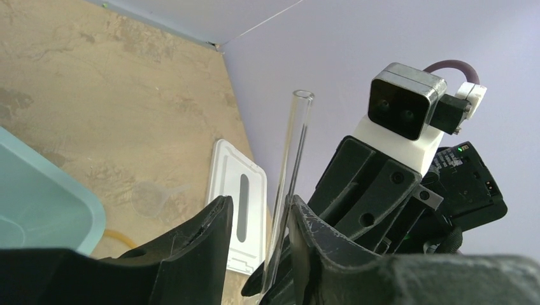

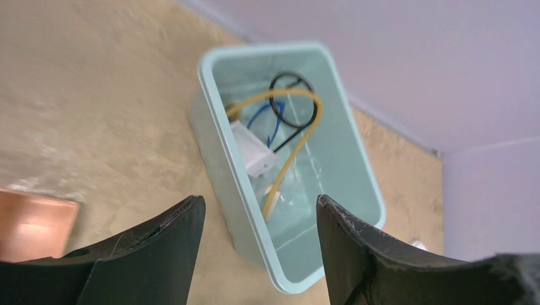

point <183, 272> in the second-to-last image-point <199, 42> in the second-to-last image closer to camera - Point <183, 272> in the second-to-last image.
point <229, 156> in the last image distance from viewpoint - 29.3 cm.
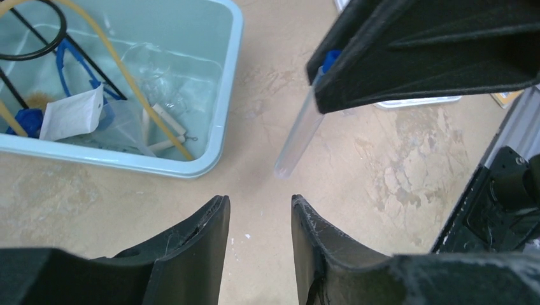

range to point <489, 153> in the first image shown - 56.5 cm.
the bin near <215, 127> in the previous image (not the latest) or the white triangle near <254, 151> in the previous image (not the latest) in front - The bin.
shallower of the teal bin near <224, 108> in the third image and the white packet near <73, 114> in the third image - The teal bin.
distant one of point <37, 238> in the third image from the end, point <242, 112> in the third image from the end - Point <242, 112> in the third image from the end.
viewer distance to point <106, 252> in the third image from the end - 37.3 cm.
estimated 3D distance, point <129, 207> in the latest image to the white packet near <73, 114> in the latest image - 13.1 cm.
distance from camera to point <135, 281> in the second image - 7.2 cm.
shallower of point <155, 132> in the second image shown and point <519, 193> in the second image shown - Point <155, 132> in the second image shown.
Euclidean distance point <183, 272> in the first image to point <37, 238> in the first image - 28.5 cm.
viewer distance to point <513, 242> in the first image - 56.4 cm.
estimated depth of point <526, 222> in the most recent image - 46.7 cm.
